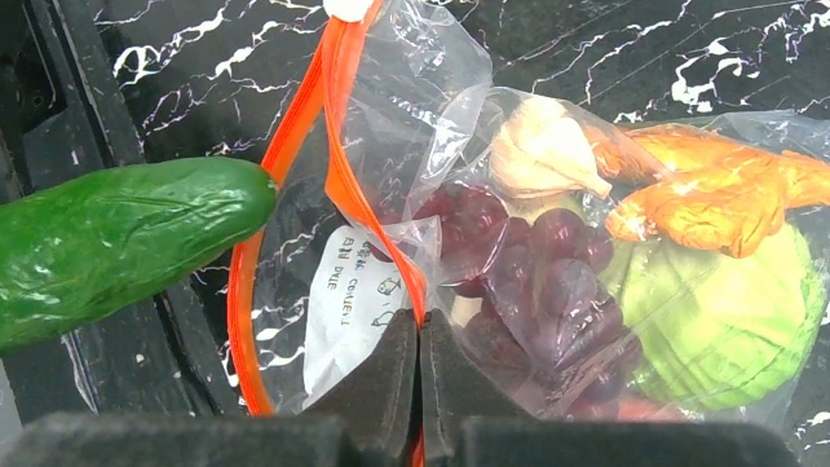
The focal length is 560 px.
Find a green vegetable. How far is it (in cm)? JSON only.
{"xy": [724, 312], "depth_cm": 19.5}
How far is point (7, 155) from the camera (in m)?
0.199
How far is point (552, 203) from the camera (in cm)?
21.0
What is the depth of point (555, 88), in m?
0.324
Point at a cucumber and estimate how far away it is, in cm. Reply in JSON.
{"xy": [80, 249], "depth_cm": 16.1}
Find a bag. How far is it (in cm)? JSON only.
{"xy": [621, 251], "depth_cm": 20.5}
